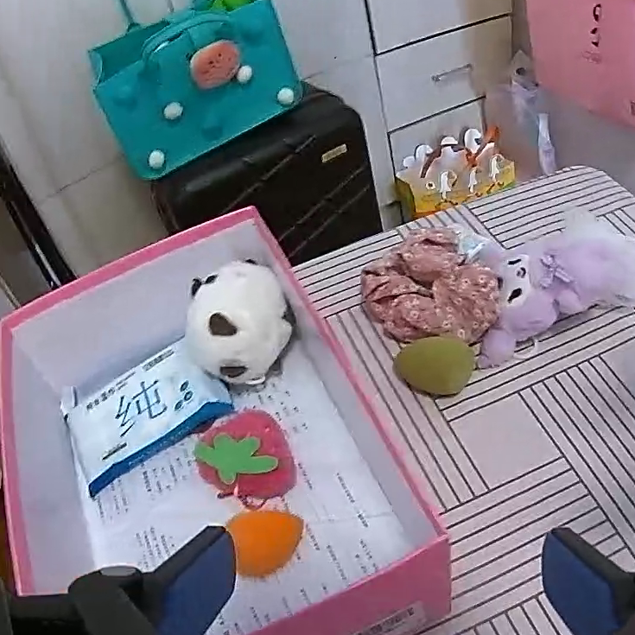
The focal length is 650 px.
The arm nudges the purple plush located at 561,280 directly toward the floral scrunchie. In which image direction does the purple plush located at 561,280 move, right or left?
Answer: left
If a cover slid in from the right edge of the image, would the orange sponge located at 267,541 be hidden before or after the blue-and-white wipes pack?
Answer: before
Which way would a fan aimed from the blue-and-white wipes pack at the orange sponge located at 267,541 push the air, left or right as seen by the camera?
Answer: right
